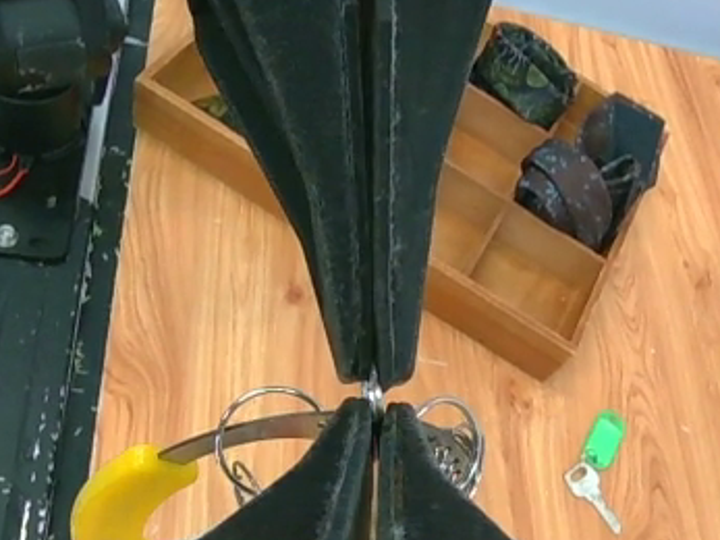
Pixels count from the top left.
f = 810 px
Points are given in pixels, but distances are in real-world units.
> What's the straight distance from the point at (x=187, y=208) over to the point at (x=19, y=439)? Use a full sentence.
The Euclidean distance from the point at (x=187, y=208) to the point at (x=19, y=439) measures 189mm.
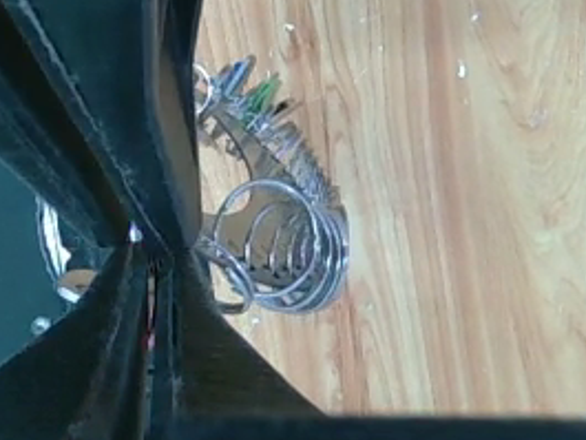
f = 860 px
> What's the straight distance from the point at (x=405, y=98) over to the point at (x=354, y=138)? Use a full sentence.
The Euclidean distance from the point at (x=405, y=98) to the point at (x=354, y=138) measures 31mm.
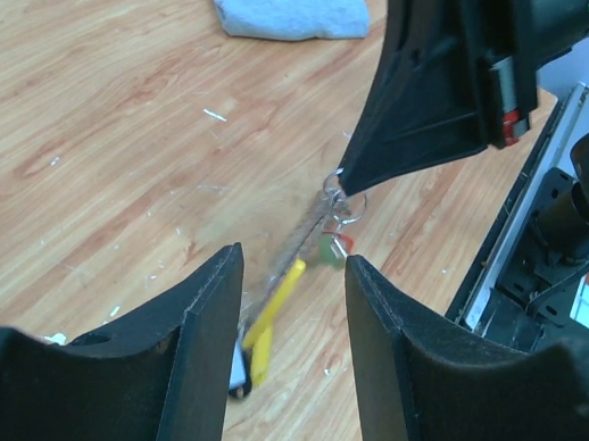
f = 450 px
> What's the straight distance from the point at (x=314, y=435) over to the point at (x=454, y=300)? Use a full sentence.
The Euclidean distance from the point at (x=314, y=435) to the point at (x=454, y=300) measures 177mm.
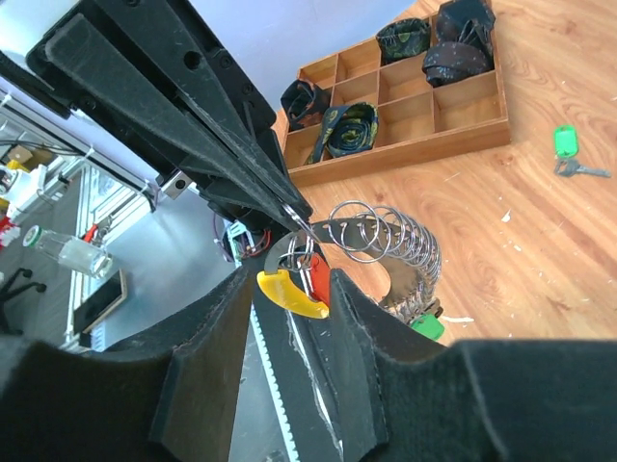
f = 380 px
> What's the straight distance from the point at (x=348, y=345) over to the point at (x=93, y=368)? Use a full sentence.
The Euclidean distance from the point at (x=348, y=345) to the point at (x=93, y=368) measures 55mm.
